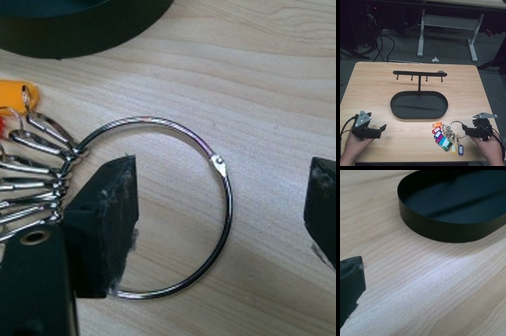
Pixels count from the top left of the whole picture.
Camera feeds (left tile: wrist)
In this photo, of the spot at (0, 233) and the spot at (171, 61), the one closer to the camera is the spot at (0, 233).
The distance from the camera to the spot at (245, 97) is 16.5 cm.
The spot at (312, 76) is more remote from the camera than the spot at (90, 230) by 9.5 cm.
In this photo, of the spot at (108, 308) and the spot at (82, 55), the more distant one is the spot at (82, 55).
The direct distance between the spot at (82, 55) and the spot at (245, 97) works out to 9.9 cm.
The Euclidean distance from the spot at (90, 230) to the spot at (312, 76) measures 15.2 cm.
